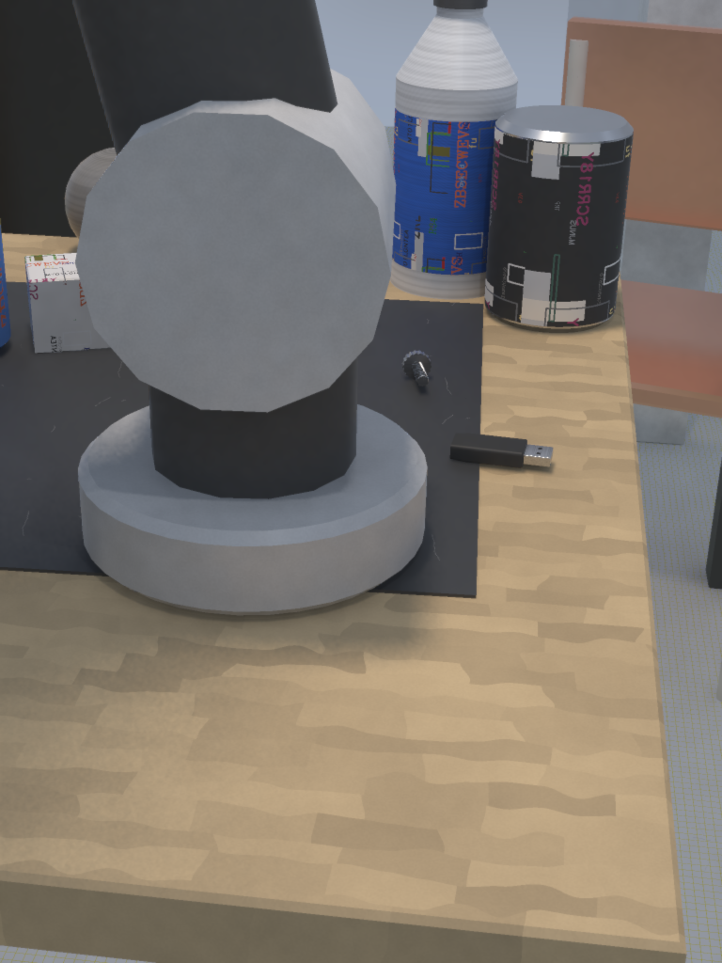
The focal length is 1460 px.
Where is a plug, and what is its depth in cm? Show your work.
Position in the image: (498, 450)
Edge pixels: (450, 445), (552, 457)
Span in pixels = sqrt((552 - 450)**2 + (457 - 445)**2) = 103 px
Physical span ~ 4.5 cm
Distance from the camera = focal length * physical span / span in pixels = 1460 * 4.5 / 103 = 63.8 cm
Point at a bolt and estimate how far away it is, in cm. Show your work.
Position in the image: (417, 367)
Edge pixels: (403, 365), (430, 370)
Span in pixels = sqrt((430 - 403)**2 + (370 - 365)**2) = 27 px
Physical span ~ 1.4 cm
Distance from the camera = focal length * physical span / span in pixels = 1460 * 1.4 / 27 = 75.7 cm
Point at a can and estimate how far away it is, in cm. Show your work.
Position in the image: (557, 216)
Edge pixels: (551, 332), (565, 105)
Span in pixels = sqrt((565 - 551)**2 + (332 - 105)**2) = 227 px
Physical span ~ 12.5 cm
Distance from the camera = focal length * physical span / span in pixels = 1460 * 12.5 / 227 = 80.4 cm
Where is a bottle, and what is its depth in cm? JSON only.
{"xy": [447, 152], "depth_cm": 81.0}
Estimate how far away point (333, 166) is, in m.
0.465
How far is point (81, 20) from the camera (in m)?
0.487
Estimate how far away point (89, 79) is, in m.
2.004
